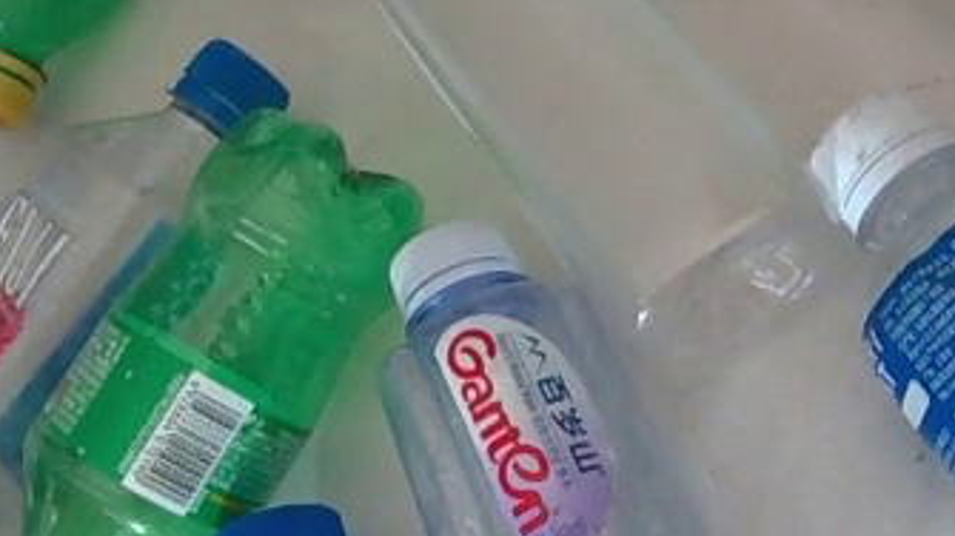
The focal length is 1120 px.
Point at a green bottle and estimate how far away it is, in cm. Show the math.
Position in the image: (195, 372)
Edges: (112, 311), (309, 441)
Apparent size = √((309 - 112)² + (441 - 311)²) = 236 px
Real size ≈ 5.9 cm
Distance = focal length × real size / apparent size = 1120 × 5.9 / 236 = 28.0 cm
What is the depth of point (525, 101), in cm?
26.8
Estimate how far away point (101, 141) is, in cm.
31.7
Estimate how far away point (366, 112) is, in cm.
35.2
